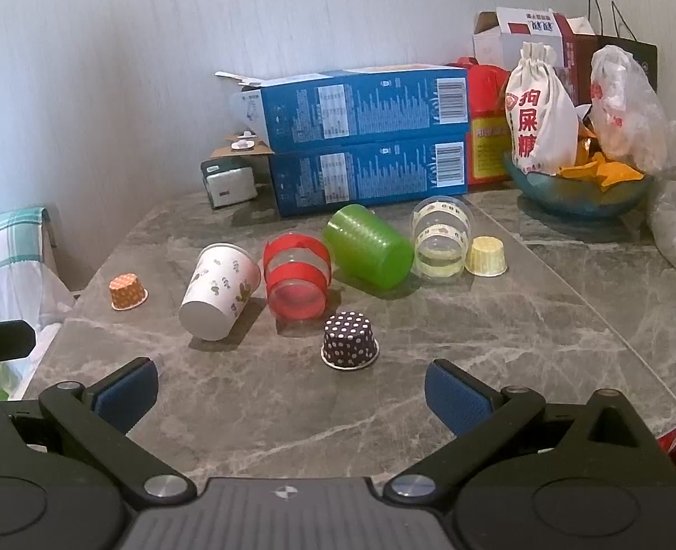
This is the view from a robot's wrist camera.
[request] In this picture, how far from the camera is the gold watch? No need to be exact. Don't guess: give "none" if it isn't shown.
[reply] none
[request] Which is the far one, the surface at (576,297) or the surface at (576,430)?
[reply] the surface at (576,297)
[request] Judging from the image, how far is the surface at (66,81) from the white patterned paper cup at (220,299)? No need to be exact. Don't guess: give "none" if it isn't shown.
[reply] 28 inches
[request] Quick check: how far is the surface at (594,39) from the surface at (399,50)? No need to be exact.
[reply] 18 inches
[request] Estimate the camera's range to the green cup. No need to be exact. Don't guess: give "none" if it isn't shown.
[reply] 17 inches
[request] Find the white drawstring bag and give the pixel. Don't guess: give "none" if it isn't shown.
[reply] (541,117)
